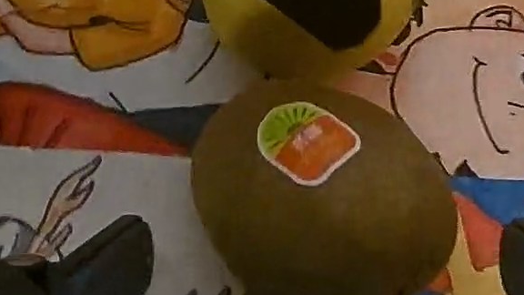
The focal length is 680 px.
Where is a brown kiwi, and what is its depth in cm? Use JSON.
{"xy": [320, 199], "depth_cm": 13.5}
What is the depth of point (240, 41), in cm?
19.1
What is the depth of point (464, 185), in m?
0.198
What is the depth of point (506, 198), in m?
0.197
